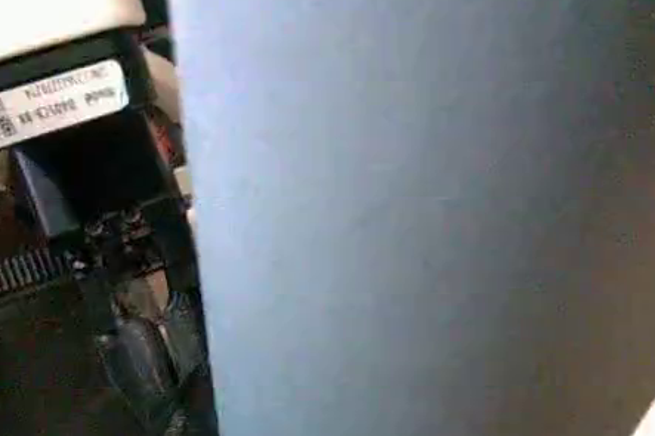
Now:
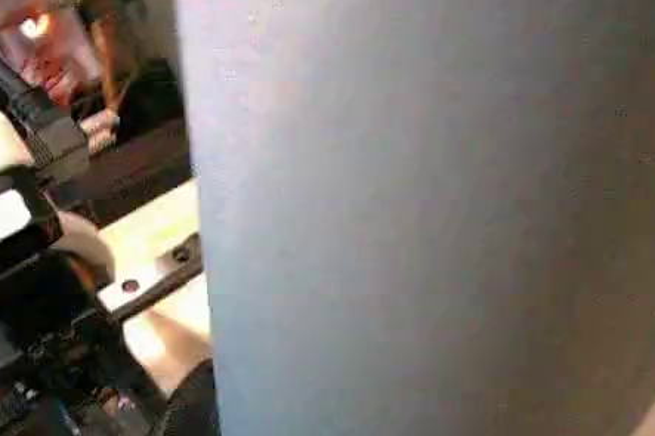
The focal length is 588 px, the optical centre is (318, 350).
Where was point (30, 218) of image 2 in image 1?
[124, 102]
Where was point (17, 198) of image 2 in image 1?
[114, 72]
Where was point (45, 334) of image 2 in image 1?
[107, 212]
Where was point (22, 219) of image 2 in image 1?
[115, 104]
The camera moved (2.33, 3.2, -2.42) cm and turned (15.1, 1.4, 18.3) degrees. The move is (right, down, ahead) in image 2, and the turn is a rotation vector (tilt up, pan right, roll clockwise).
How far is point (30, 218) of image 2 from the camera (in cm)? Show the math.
In image 1: (124, 102)
Lens distortion: small
With the camera's turn undone = (124, 102) rotated by (-15.1, -1.4, -18.3) degrees = (79, 336)
Parallax in y = 336 − 218 = 118 px
Pixels from centre = 336 − 350 = -14 px
Depth = (focal length × move down − pixels from centre × move ahead) ÷ parallax = (588 × 3.2 − (-14) × (-2.42)) ÷ 118 = (1881.6 − 33.88) ÷ 118 = 1847.72 ÷ 118 = 15.7 cm
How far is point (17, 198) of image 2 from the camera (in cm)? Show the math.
In image 1: (114, 72)
Lens distortion: small
With the camera's turn undone = (114, 72) rotated by (-15.1, -1.4, -18.3) degrees = (63, 313)
Parallax in y = 313 − 198 = 115 px
Pixels from centre = 313 − 350 = -37 px
Depth = (focal length × move down − pixels from centre × move ahead) ÷ parallax = (588 × 3.2 − (-37) × (-2.42)) ÷ 115 = (1881.6 − 89.54) ÷ 115 = 1792.06 ÷ 115 = 15.6 cm
